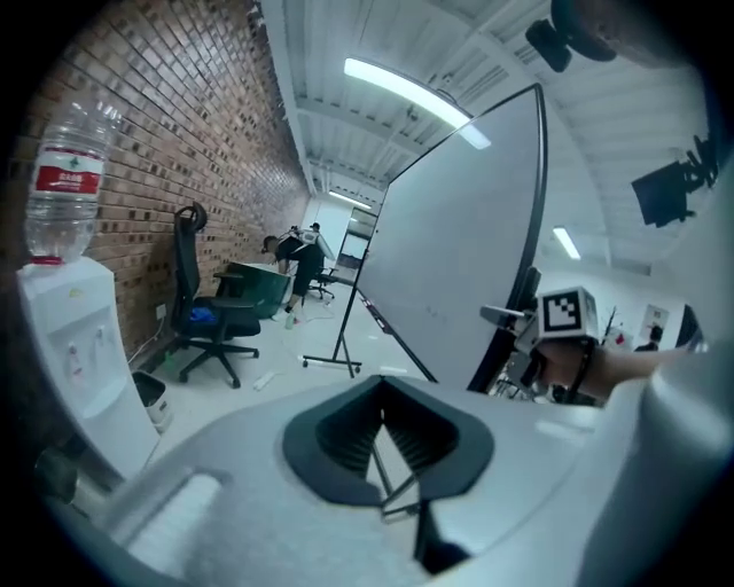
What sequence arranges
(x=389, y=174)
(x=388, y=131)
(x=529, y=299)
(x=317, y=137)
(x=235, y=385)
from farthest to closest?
(x=389, y=174)
(x=317, y=137)
(x=388, y=131)
(x=235, y=385)
(x=529, y=299)

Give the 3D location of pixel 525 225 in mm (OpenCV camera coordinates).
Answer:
(293, -127, 252)

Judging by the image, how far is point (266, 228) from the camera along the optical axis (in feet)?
7.197

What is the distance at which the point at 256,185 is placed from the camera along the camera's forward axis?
1.463m

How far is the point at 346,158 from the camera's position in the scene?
2.731m

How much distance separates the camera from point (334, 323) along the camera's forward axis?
240.0 cm

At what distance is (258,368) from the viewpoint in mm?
1103

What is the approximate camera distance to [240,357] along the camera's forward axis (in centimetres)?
111.6

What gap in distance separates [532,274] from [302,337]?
6.311 feet

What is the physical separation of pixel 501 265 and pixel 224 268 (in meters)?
2.063

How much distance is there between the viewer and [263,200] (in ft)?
5.786

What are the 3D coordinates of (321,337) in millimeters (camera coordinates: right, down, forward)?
(-579, 529, 1909)

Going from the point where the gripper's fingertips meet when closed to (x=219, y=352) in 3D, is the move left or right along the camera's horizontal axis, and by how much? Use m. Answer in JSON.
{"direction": "left", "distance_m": 1.037}

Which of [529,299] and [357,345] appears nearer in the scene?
[529,299]

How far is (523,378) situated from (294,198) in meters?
3.797

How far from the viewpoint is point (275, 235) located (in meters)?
2.675

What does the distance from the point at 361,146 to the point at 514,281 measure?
10.009 feet

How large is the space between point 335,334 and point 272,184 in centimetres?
211.3

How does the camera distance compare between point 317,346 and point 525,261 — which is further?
point 317,346

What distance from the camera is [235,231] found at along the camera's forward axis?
55.85 inches

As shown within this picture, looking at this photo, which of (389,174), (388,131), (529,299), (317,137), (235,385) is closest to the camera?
(529,299)

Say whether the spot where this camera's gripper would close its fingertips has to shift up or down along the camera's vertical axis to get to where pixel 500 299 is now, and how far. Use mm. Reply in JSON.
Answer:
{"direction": "up", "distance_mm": 38}

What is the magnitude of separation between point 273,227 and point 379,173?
2.207 metres

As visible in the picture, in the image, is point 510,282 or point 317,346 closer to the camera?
point 510,282

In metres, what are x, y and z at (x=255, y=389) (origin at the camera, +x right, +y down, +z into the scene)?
(-0.767, 0.642, 0.918)

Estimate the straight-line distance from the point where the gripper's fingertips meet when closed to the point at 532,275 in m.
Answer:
0.315

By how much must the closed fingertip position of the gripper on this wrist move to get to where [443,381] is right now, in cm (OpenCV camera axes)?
(15.8, 15.5, 24.9)
